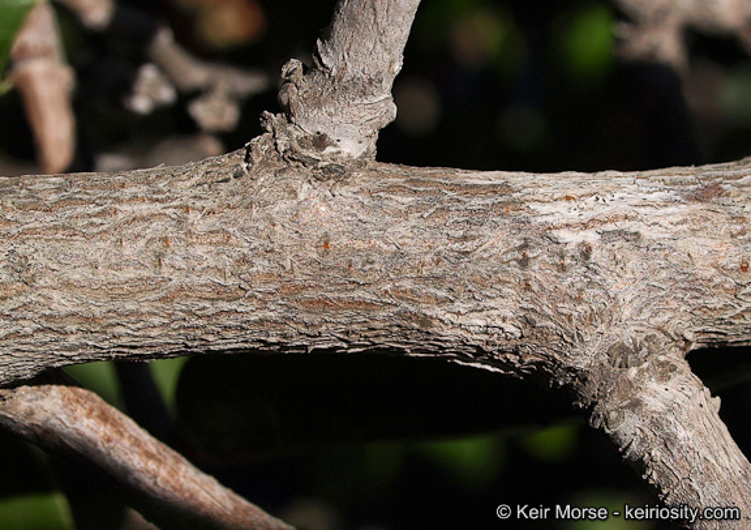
**From this photo, how wide is the small branch at [46, 88]? Give it in centimetres.**
1.2 centimetres

